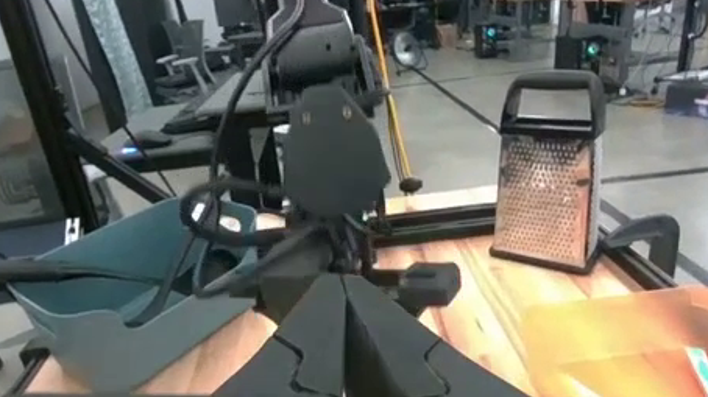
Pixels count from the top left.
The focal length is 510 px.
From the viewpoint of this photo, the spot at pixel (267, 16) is 0.40 meters away.
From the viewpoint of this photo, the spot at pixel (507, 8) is 6.49 meters away.
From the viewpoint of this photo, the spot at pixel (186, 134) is 1.27 meters away.
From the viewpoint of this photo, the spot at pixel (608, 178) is 3.16 meters away.
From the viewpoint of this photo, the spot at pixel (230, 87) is 1.43 meters away.
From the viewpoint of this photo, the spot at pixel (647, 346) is 0.52 meters away.
